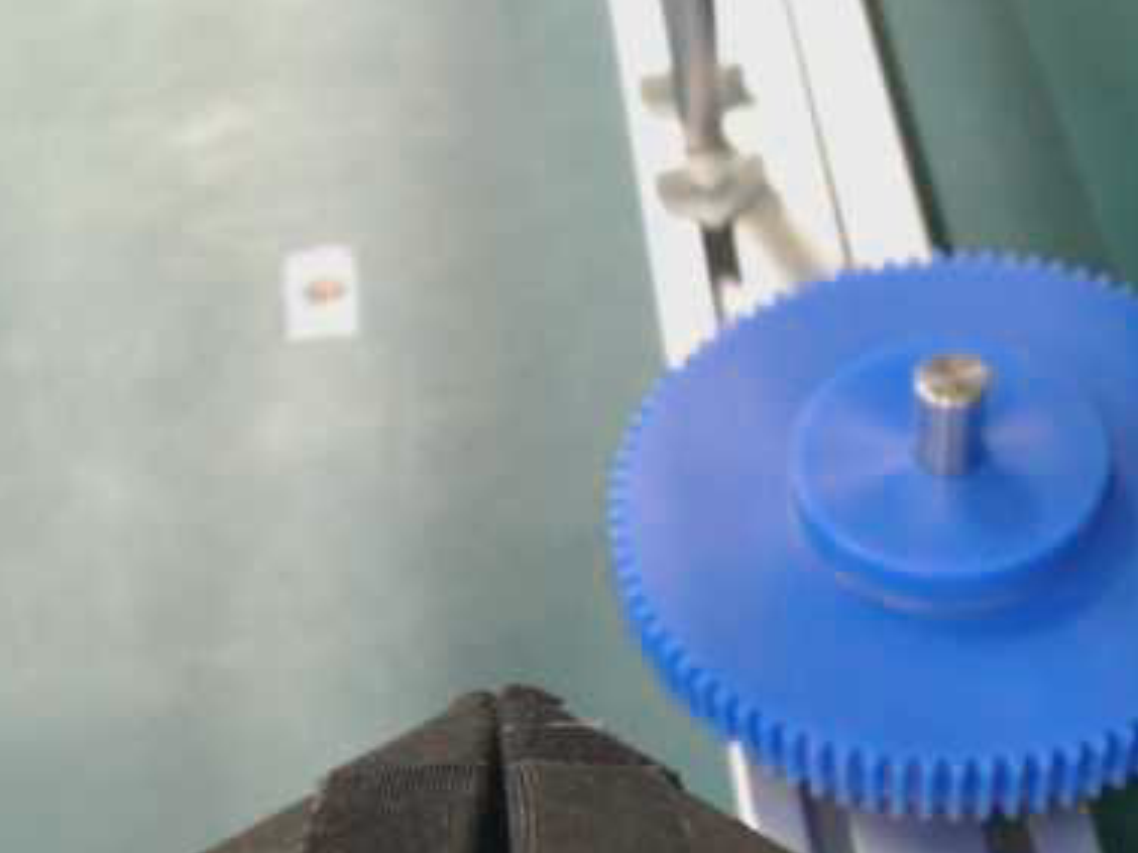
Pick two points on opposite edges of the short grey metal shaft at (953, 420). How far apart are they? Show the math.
Physical span ≈ 1.9 cm
Edges: (953, 355), (953, 473)
Span in pixels = 473 − 355 = 118 px
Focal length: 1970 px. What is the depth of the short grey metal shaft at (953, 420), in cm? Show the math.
Depth = focal length × physical span / span in pixels = 1970 × 1.9 / 118 = 31.7 cm
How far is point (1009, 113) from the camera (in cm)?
46.4
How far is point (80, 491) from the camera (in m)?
0.44
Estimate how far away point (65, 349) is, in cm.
47.0
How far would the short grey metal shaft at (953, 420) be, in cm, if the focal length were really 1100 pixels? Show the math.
Depth = focal length × physical span / span in pixels = 1100 × 1.9 / 118 = 17.7 cm
